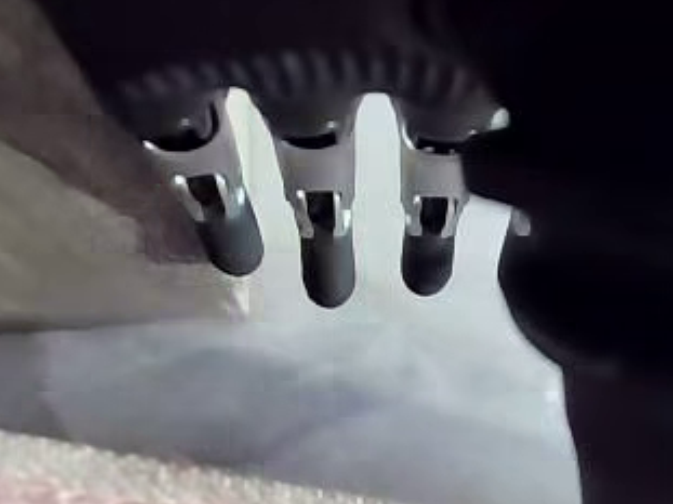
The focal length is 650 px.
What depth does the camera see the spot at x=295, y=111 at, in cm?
10.2 cm

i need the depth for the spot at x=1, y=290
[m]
0.199 m

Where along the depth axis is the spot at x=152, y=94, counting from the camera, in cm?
9.7 cm

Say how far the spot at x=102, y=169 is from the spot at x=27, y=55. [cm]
3.4 cm

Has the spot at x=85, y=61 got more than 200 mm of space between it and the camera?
No

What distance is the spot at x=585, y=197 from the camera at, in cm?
6.6 cm

